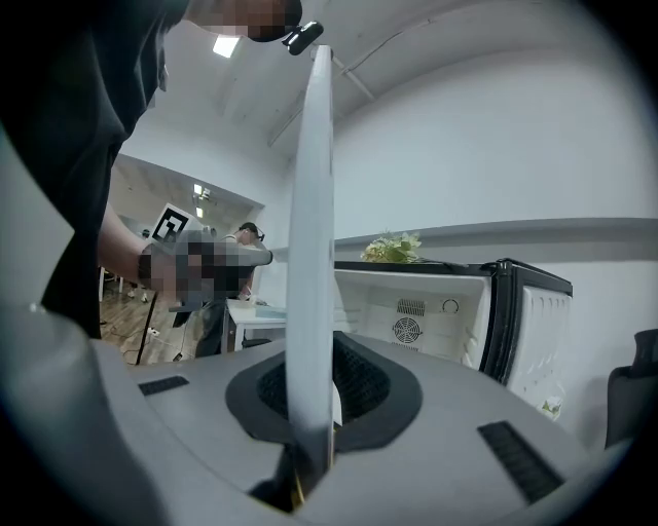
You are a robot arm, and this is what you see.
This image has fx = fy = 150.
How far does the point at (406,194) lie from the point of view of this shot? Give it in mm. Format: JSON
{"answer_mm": 886}
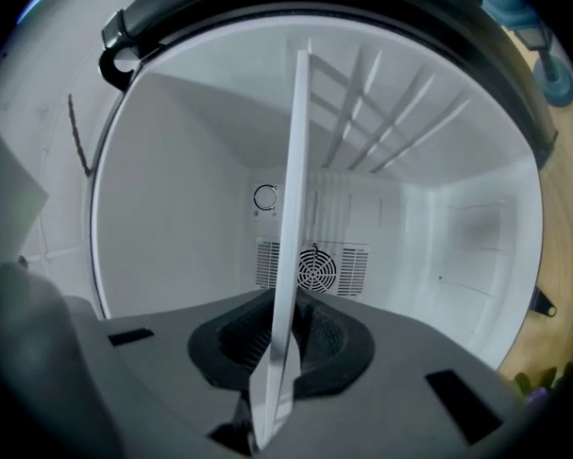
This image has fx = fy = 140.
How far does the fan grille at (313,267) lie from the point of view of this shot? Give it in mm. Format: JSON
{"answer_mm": 250}
